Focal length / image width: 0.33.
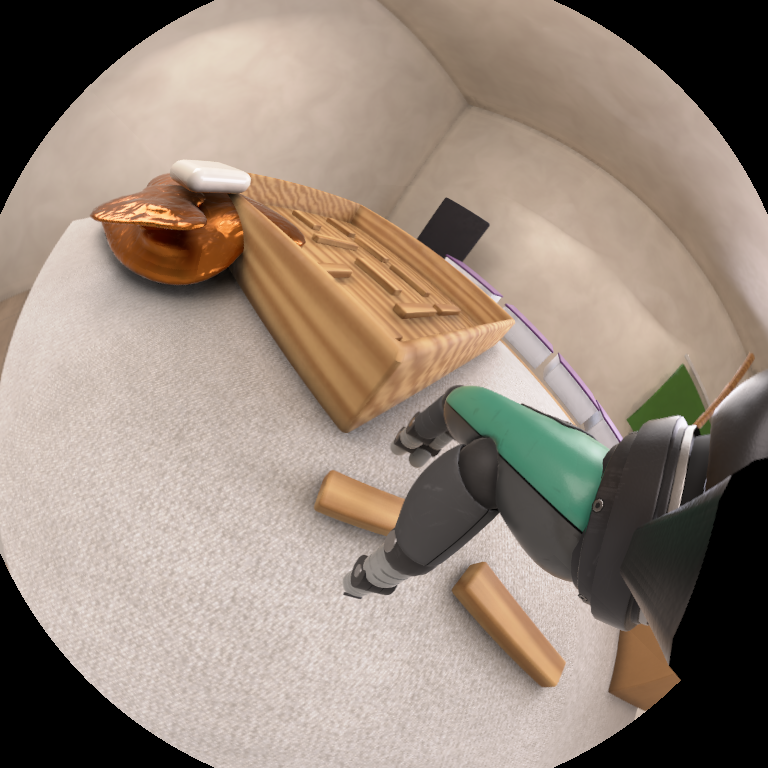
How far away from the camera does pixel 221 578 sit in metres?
0.13

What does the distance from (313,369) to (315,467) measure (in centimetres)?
11.3

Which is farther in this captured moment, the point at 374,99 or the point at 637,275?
the point at 637,275

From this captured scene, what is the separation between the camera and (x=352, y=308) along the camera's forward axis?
235 millimetres

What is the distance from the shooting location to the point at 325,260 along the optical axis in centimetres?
59.1

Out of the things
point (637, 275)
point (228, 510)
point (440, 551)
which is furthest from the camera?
point (637, 275)

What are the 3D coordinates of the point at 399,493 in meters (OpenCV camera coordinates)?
(0.018, 0.127, 0.274)

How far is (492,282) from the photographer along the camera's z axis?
7.423 feet

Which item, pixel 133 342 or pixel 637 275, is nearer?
pixel 133 342

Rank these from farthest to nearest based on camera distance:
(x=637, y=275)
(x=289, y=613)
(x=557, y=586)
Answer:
(x=637, y=275)
(x=557, y=586)
(x=289, y=613)

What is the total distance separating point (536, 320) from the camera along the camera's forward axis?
6.905 ft

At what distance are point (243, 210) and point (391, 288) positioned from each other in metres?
0.41

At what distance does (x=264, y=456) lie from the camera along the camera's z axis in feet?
0.73

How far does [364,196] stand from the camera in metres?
2.21

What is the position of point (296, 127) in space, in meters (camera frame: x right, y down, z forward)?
(-0.677, -1.985, 1.144)

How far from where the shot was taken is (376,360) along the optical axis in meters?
0.23

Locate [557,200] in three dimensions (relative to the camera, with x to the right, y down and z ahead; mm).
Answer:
(1675, -1771, 1571)

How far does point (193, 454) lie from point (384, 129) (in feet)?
9.41

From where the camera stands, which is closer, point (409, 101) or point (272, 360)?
point (272, 360)

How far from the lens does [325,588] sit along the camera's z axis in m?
0.16

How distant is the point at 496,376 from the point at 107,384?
826 mm

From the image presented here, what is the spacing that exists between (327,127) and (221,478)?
97.91 inches

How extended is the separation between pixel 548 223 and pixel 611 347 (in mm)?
1326
